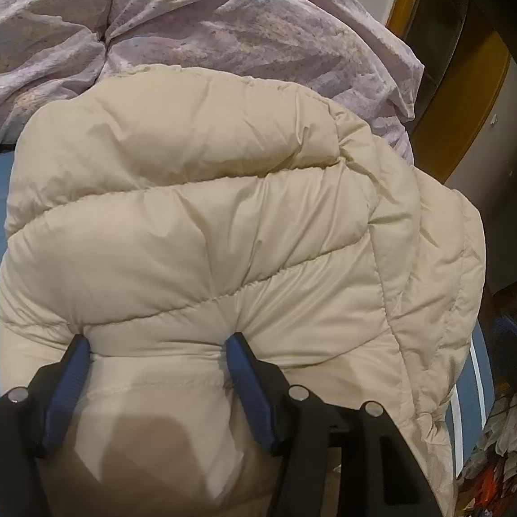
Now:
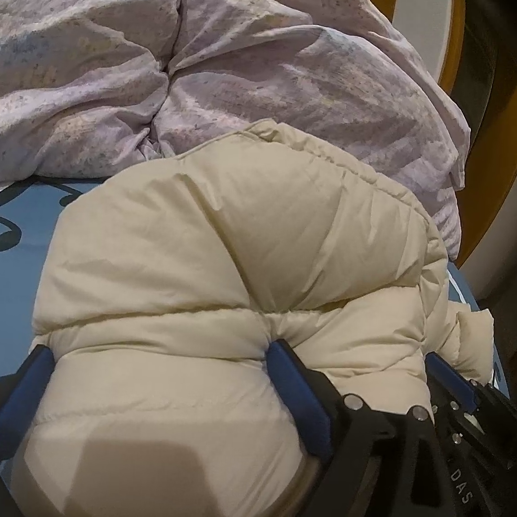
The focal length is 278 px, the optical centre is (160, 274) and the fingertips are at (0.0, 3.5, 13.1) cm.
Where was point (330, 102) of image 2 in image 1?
[249, 48]
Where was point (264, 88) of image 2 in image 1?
[187, 43]
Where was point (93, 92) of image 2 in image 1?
[40, 71]
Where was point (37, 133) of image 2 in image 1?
out of view
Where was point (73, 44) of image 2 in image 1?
[19, 34]
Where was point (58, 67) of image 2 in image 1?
[9, 54]
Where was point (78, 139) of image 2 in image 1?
[33, 110]
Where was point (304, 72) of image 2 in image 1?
[222, 25]
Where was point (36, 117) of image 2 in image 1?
out of view
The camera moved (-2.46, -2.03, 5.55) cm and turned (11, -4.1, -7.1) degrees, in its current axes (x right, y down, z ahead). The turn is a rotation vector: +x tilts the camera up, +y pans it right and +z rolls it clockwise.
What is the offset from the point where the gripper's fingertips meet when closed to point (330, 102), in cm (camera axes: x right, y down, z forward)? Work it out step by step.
Same point in image 1: (249, 48)
Lens distortion: too large to triangulate
Depth ≈ 19.1 cm
Right of the camera ≈ 16.5 cm
Down from the camera ≈ -16.6 cm
From the fingertips = (right, down, depth) - fingertips = (16.5, -16.6, 19.1) - (0.0, 3.5, 13.1) = (16.5, -20.1, 6.0) cm
Between the fingers? no
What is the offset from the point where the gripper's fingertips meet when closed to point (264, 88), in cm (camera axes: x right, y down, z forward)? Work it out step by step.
Same point in image 1: (187, 43)
Lens distortion: too large to triangulate
Depth ≈ 20.4 cm
Right of the camera ≈ 9.8 cm
Down from the camera ≈ -17.5 cm
From the fingertips = (right, down, depth) - fingertips = (9.8, -17.5, 20.4) - (0.0, 3.5, 13.1) = (9.8, -21.0, 7.3) cm
Between the fingers? no
